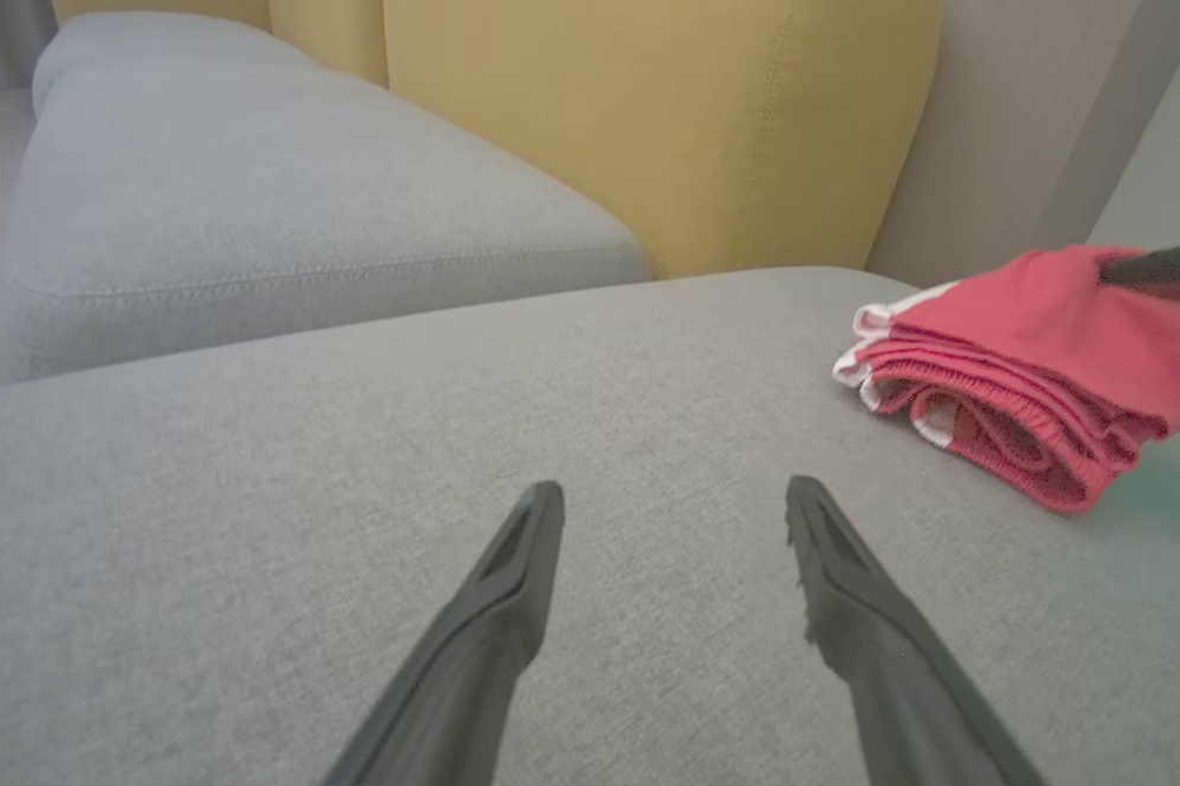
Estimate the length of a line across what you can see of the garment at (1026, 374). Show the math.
True size ≈ 13.4 cm
Endpoints: (978, 463), (1096, 247)
Apparent size = √((1096 - 978)² + (463 - 247)²) = 246 px
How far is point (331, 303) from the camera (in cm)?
46.6
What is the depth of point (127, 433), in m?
0.22
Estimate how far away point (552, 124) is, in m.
0.79
